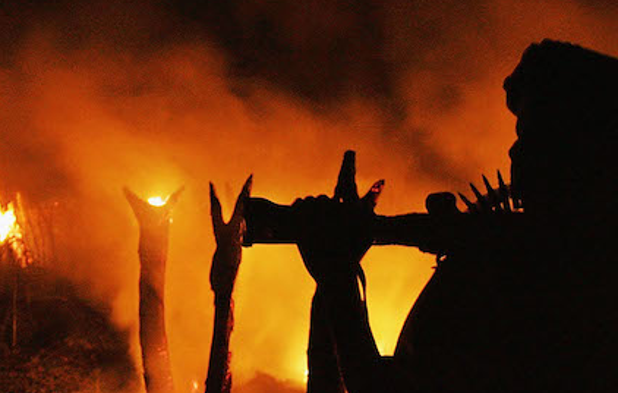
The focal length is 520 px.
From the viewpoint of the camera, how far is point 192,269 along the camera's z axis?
21.6 m

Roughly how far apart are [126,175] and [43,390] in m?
8.14

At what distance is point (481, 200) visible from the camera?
9.99 ft

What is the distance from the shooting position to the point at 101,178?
2043cm

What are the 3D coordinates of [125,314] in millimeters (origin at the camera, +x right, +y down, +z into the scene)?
(-7946, 5113, 21640)

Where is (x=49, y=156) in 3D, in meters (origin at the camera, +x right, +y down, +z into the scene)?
(-10.35, -1.48, 20.64)

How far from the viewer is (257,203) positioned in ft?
8.40

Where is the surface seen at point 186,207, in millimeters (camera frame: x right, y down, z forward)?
(-5271, 577, 22071)

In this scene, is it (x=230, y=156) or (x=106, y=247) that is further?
(x=106, y=247)

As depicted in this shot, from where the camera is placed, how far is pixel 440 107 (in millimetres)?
19618

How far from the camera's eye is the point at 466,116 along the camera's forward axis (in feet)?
63.5

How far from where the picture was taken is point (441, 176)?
20.2 m

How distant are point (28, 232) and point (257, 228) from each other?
25.1 metres

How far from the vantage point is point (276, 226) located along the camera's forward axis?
2500 mm

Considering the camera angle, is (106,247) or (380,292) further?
(106,247)

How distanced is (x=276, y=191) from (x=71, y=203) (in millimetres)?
11875

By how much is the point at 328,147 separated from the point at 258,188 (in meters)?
3.09

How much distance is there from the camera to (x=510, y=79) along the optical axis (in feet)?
8.57

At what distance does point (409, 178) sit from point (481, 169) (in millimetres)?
2594

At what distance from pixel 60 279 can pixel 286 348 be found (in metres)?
11.6
